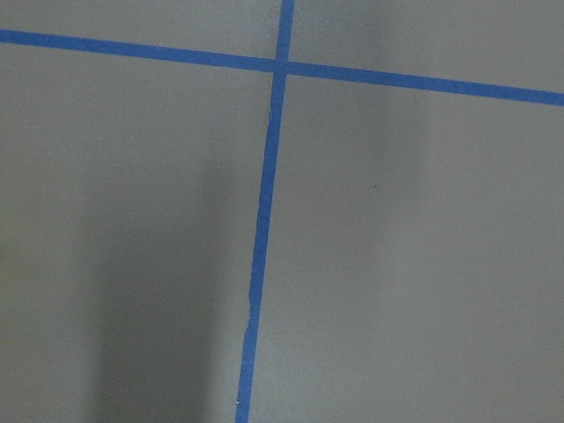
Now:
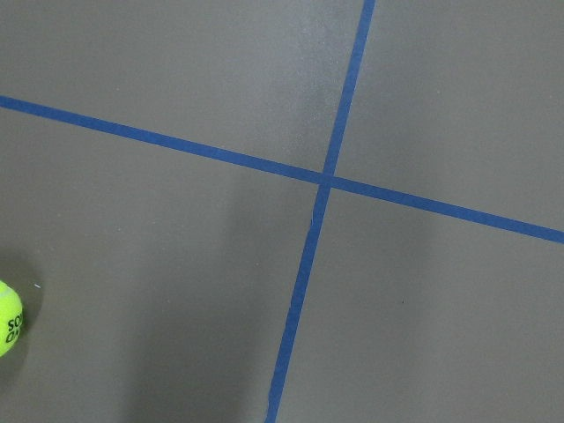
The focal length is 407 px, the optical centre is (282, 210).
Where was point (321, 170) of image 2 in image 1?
[273, 56]
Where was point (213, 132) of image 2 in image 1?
[148, 29]
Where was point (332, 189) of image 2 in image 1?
[288, 76]
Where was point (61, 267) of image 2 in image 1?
[9, 199]
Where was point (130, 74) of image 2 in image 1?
out of view
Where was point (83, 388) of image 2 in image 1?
[58, 316]
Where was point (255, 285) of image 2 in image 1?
[219, 190]
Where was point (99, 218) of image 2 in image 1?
[39, 141]
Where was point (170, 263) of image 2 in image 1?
[125, 178]
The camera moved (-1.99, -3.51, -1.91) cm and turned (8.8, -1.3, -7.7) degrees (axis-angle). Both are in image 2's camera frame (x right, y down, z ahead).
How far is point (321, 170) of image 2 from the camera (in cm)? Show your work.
Match in image 1: (273, 56)
Lens distortion: small
With the camera's turn undone = (273, 56) rotated by (-8.8, 1.3, 7.7) degrees = (298, 125)
Disparity in y = 125 - 170 = -45 px
Pixels from centre = 125 - 210 = -85 px
Depth = (focal length * move down - pixels from centre * move ahead) / disparity = (407 * (-3.51) - (-85) * (-1.91)) / (-45) = (-1428.57 - 162.35) / (-45) = -1590.92 / (-45) = 35.4 cm
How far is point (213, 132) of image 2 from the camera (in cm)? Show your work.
Match in image 1: (148, 29)
Lens distortion: small
With the camera's turn undone = (148, 29) rotated by (-8.8, 1.3, 7.7) degrees = (185, 86)
Disparity in y = 86 - 132 = -46 px
Pixels from centre = 86 - 210 = -124 px
Depth = (focal length * move down - pixels from centre * move ahead) / disparity = (407 * (-3.51) - (-124) * (-1.91)) / (-46) = (-1428.57 - 236.84) / (-46) = -1665.41 / (-46) = 36.2 cm
